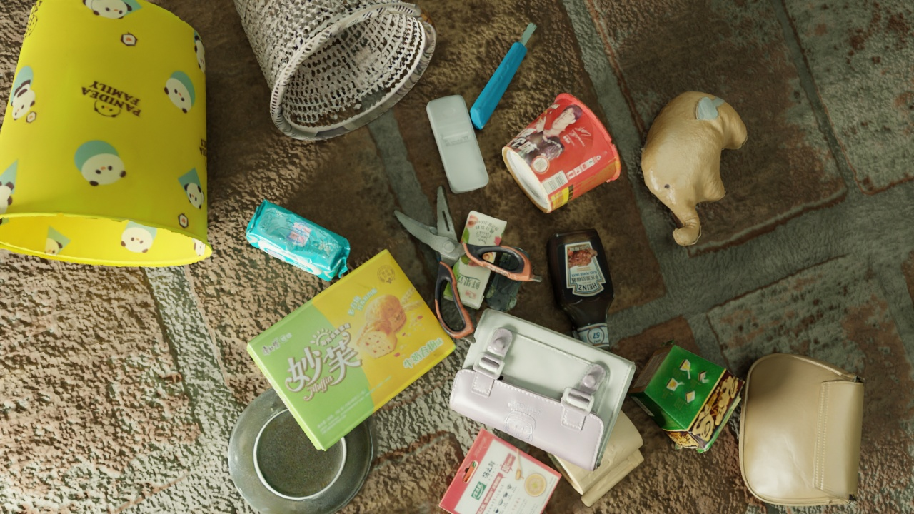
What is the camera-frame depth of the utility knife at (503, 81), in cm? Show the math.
Edge pixels: (535, 24), (472, 124)
Physical size across the view ≈ 16.8 cm
Size in the image = √((535 − 472)² + (124 − 24)²) = 118 px
Focal length ≈ 660 px
Distance from the camera = focal length × physical size ÷ size in the image = 660 × 16.8 ÷ 118 = 94.0 cm
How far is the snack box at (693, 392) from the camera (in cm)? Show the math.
Edge pixels: (643, 369), (726, 423)
Physical size across the view ≈ 13.6 cm
Size in the image = √((726 − 643)² + (423 − 369)²) = 99 px
Distance from the camera = focal length × physical size ÷ size in the image = 660 × 13.6 ÷ 99 = 90.7 cm
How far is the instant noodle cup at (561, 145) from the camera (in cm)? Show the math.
Edge pixels: (522, 190), (602, 123)
Physical size across the view ≈ 14.0 cm
Size in the image = √((602 − 522)² + (190 − 123)²) = 104 px
Distance from the camera = focal length × physical size ÷ size in the image = 660 × 14.0 ÷ 104 = 88.8 cm
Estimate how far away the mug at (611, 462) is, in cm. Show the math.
Edge pixels: (568, 482), (637, 429)
Physical size across the view ≈ 11.6 cm
Size in the image = √((637 − 568)² + (482 − 429)²) = 87 px
Distance from the camera = focal length × physical size ÷ size in the image = 660 × 11.6 ÷ 87 = 88.0 cm
